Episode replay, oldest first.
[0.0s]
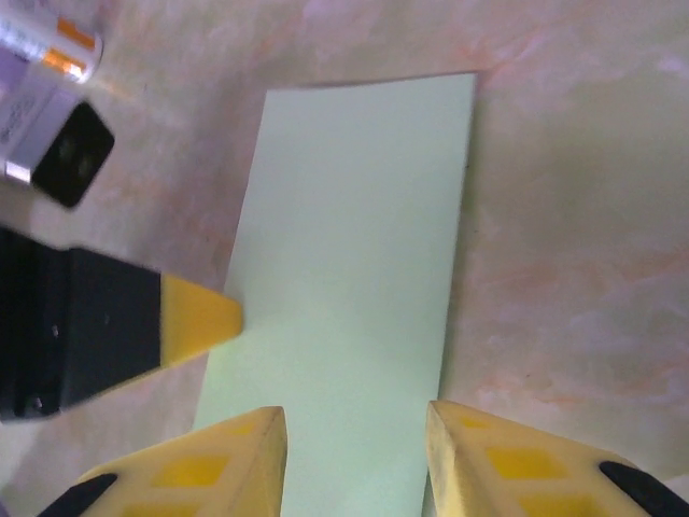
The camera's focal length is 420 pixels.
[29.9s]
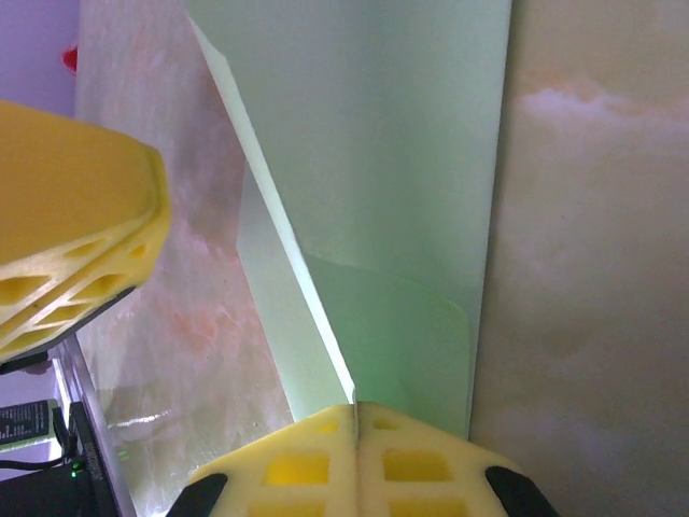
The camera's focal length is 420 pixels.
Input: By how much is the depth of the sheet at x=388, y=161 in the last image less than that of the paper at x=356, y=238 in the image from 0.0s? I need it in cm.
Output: 10.4 cm
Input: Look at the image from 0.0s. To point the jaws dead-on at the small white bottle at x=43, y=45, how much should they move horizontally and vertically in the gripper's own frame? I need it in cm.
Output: 27.0 cm to the left / 9.1 cm up
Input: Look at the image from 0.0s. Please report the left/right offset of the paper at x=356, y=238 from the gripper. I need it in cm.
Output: 0.2 cm to the right
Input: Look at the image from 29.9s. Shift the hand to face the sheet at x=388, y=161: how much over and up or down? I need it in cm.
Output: 0.7 cm to the right / 5.2 cm up
